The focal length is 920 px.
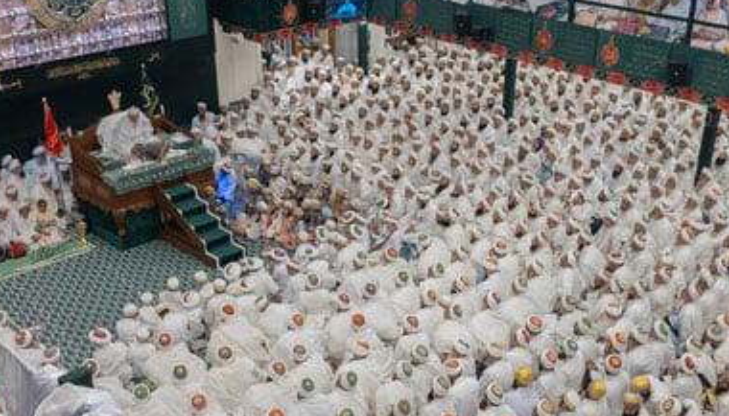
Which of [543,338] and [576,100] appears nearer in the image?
[543,338]

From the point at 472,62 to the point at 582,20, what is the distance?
219 inches

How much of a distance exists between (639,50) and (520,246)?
158 inches

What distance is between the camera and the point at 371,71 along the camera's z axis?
20.6 meters

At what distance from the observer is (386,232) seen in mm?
13211

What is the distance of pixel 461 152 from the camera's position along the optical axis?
15.2 metres

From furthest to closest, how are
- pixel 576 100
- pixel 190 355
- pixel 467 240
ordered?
pixel 576 100
pixel 467 240
pixel 190 355

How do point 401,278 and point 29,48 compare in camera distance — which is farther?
point 29,48

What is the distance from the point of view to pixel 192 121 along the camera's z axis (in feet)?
59.0

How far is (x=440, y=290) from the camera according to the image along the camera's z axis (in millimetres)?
11005

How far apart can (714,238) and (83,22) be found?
416 inches

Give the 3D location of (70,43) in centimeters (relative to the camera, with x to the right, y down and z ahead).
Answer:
(-498, -278, 1580)

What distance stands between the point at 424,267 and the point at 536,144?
17.2 feet

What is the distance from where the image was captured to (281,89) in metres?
18.9

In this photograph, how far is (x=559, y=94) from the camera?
17786mm

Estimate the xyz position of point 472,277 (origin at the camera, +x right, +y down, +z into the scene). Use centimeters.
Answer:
(133, 85, 1119)

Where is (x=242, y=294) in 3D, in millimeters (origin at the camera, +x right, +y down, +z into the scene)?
(-1454, 1034, 10934)

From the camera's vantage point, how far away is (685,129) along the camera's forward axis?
633 inches

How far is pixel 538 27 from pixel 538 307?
5.91 meters

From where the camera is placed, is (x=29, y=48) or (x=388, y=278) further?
(x=29, y=48)

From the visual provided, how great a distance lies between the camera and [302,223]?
47.8ft

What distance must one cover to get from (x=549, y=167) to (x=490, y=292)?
499 cm

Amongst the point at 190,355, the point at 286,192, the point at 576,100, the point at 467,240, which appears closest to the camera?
the point at 190,355
